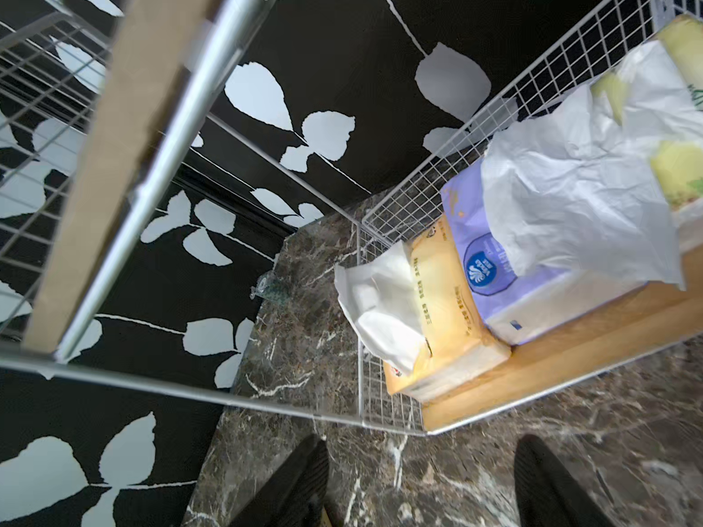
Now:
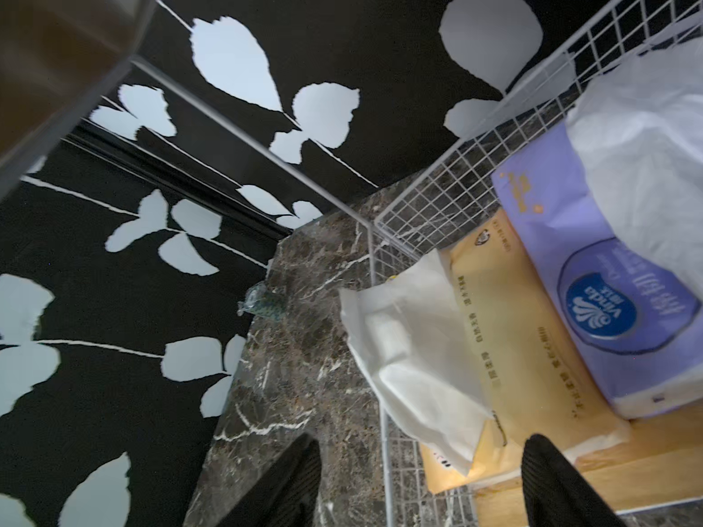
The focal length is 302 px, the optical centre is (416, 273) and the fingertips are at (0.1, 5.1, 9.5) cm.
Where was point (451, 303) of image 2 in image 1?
[408, 276]
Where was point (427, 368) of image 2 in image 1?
[387, 312]
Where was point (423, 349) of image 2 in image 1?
[386, 302]
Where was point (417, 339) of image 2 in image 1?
[383, 297]
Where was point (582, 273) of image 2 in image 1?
[475, 252]
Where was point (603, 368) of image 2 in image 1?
[480, 305]
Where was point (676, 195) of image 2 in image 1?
[515, 208]
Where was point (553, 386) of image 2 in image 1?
[458, 319]
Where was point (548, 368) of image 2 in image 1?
[457, 309]
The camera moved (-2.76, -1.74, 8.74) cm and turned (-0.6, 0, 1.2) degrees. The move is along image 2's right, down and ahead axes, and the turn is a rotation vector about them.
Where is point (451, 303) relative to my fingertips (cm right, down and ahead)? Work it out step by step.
Match in image 1: (408, 276)
Lens distortion: small
Without the rotation = (408, 276) rotated by (0.6, 0, -1.2) degrees = (408, 273)
Parallax in x = 408 − 451 = -43 px
Pixels from centre = 408 − 416 = -8 px
Depth = (focal length × move right − pixels from centre × move ahead) ÷ parallax = (302 × (-2.76) − (-8) × 8.74) ÷ (-43) = (-833.52 − (-69.92)) ÷ (-43) = -763.6 ÷ (-43) = 17.8 cm
Right of the camera = (x − centre x) × depth ÷ focal length = (451 − 416) × 17.8 ÷ 302 = 2.1 cm
Down from the camera = (y − centre y) × depth ÷ focal length = (303 − 273) × 17.8 ÷ 302 = 1.8 cm
From the fingertips = (right, down, depth) − fingertips = (2.1, 1.8, 17.8) − (0.1, 5.1, 9.5) = (2.0, -3.3, 8.3) cm
Would the fingertips close on that exact spot? no
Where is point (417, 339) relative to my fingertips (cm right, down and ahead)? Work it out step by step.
Match in image 1: (383, 297)
Lens distortion: small
Without the rotation = (383, 297) rotated by (0.6, 0, -1.2) degrees = (384, 295)
Parallax in y = 295 − 339 = -44 px
Pixels from centre = 295 − 273 = 22 px
Depth = (focal length × move down − pixels from centre × move ahead) ÷ parallax = (302 × (-1.74) − 22 × 8.74) ÷ (-44) = (-525.48 − 192.28) ÷ (-44) = -717.76 ÷ (-44) = 16.3 cm
Right of the camera ≈ 0.1 cm
Down from the camera ≈ 3.3 cm
From the fingertips = (right, down, depth) − fingertips = (0.1, 3.3, 16.3) − (0.1, 5.1, 9.5) = (0.0, -1.8, 6.8) cm
Would the fingertips close on that exact spot? no
